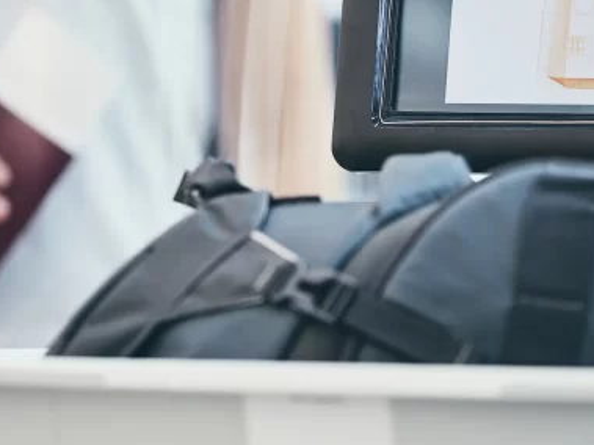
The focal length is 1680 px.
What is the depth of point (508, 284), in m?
0.94
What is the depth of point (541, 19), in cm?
110.9
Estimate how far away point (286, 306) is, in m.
0.95
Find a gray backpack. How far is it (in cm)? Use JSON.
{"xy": [481, 273], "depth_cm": 94.5}
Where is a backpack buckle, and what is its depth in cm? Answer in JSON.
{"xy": [304, 285], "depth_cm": 95.4}
